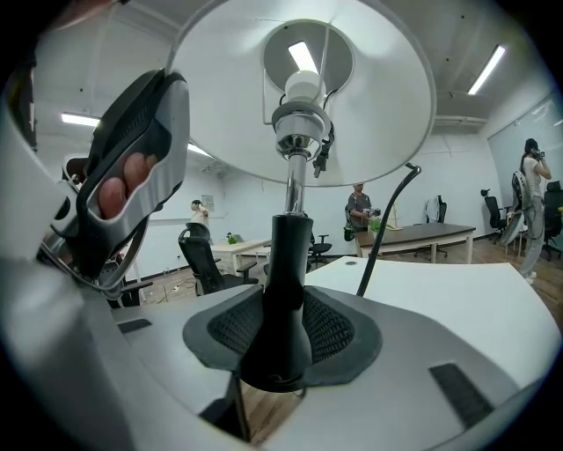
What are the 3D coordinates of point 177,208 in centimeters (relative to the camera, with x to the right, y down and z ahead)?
(-325.9, -41.1, 349.1)

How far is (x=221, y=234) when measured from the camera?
15.852 ft

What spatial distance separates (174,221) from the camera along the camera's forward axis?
3.39 m

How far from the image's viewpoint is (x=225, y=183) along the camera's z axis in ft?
16.53

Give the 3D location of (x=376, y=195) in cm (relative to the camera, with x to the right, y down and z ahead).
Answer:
(211.3, -58.0, 263.7)

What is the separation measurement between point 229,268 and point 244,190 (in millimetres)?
3422

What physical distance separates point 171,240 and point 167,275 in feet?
3.34

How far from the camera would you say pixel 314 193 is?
336.2cm

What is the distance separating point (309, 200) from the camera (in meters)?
3.44

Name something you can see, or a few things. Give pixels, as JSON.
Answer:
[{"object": "black cord", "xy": [380, 233]}]

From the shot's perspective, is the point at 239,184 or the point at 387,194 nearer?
the point at 387,194

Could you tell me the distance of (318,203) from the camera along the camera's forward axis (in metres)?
3.32

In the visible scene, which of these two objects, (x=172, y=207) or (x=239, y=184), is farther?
(x=239, y=184)

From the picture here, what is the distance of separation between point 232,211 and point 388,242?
4.86 meters

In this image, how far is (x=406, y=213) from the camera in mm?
2298

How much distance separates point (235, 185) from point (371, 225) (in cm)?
468.8

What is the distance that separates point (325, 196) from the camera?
10.605 feet
